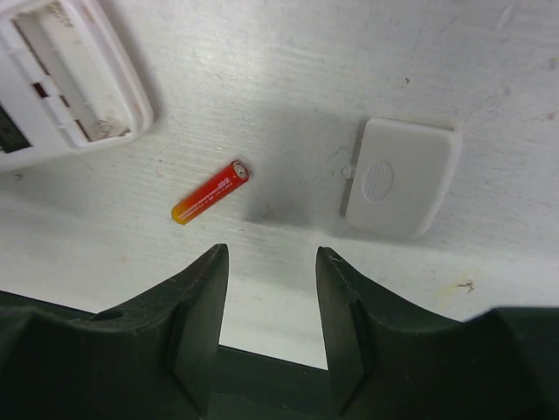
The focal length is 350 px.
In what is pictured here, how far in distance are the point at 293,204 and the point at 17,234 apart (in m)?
0.17

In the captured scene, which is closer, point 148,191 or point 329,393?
point 148,191

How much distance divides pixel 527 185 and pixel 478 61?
54 mm

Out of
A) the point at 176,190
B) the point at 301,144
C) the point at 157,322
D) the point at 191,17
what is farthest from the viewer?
the point at 176,190

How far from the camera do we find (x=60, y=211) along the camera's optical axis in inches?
7.29

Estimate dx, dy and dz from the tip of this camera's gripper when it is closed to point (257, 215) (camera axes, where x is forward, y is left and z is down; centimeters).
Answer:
(1.3, 0.7, -1.6)

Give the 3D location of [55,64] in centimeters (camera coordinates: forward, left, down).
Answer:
(12.9, 8.4, -5.5)

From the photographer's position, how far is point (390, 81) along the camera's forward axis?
0.12m

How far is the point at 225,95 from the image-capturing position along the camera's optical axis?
12.9 centimetres

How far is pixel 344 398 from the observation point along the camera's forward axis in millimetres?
88

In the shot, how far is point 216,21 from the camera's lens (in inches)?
4.49

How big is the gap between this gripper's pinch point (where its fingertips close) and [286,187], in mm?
29

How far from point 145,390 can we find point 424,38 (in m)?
0.12

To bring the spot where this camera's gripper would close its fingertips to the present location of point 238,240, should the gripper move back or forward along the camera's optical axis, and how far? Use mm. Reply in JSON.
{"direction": "forward", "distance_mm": 25}

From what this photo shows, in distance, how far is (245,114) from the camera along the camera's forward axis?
0.13 metres

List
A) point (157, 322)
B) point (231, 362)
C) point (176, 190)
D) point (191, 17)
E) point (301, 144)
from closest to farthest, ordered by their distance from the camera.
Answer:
point (157, 322) → point (191, 17) → point (301, 144) → point (176, 190) → point (231, 362)

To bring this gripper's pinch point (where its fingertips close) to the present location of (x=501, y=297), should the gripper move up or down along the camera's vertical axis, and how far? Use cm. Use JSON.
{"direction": "down", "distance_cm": 2.4}

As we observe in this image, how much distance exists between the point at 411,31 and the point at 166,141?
0.10 metres

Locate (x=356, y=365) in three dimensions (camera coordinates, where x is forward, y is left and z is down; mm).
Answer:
(75, -17, 34)

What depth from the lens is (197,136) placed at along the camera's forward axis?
14.2 cm

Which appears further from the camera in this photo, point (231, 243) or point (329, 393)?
point (329, 393)

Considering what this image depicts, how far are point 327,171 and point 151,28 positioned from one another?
83mm

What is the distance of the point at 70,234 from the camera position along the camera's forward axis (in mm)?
196

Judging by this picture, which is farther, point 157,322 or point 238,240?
point 238,240

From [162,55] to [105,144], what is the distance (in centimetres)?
4.4

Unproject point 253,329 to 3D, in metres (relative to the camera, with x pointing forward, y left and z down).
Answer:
(0.220, 0.015, 0.077)

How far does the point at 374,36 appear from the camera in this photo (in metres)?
0.11
